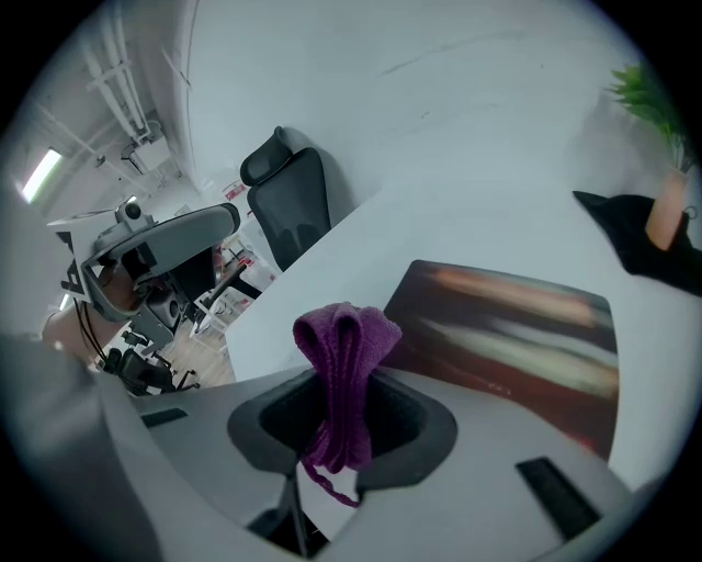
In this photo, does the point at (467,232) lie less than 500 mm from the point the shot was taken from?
yes
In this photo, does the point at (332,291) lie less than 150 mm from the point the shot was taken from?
no
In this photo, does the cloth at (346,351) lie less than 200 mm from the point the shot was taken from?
yes
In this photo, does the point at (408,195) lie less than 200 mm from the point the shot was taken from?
no
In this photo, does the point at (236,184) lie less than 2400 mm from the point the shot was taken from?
yes
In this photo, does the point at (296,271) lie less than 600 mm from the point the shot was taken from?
yes
